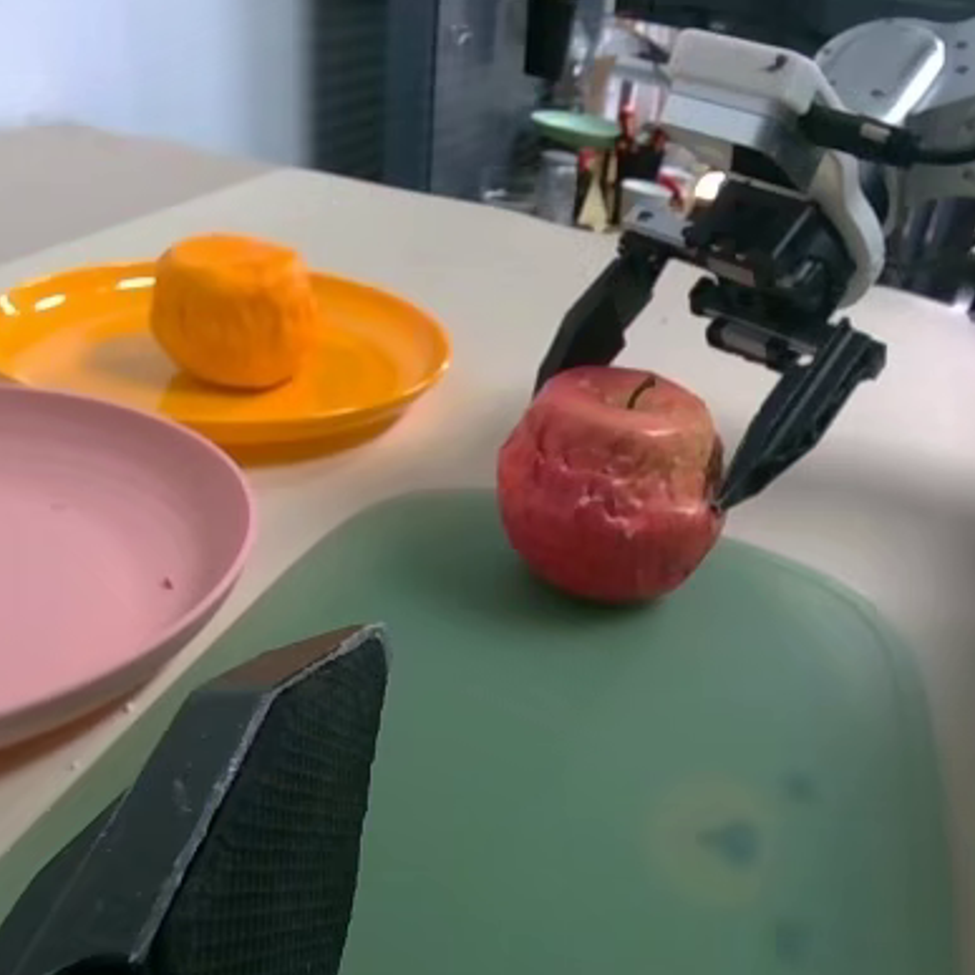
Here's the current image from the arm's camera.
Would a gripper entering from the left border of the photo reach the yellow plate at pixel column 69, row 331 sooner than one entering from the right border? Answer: yes
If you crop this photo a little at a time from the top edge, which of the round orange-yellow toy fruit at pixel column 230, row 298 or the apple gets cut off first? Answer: the round orange-yellow toy fruit
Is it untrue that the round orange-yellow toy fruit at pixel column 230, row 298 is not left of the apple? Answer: yes
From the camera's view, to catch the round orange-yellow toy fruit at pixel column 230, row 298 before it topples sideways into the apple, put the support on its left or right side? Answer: right
